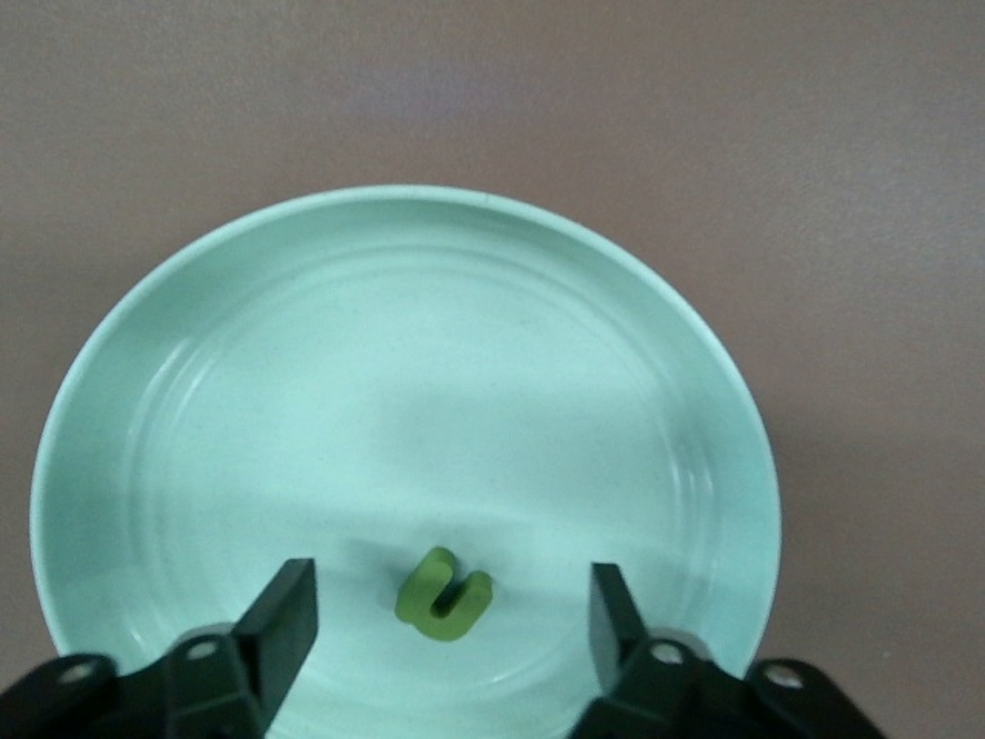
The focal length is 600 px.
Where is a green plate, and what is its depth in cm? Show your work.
Pixel: (183, 401)
Edge pixels: (36, 462), (773, 462)
Size in the image = 773 − 36 = 737 px
Actual size ≈ 18.8 cm
Depth = focal length × actual size ÷ size in the image = 600 × 18.8 ÷ 737 = 15.3 cm
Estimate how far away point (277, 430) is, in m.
0.170
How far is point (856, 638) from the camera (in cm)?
19.7
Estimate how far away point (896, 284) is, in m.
0.174
